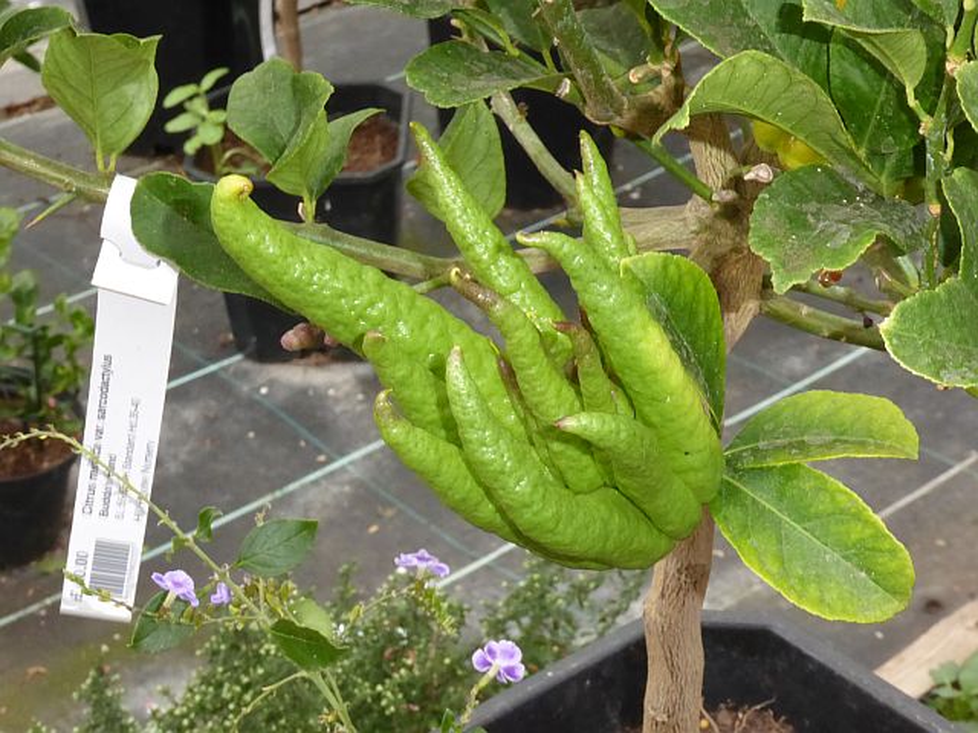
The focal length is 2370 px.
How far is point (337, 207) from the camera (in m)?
1.567
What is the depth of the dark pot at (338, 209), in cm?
164.2
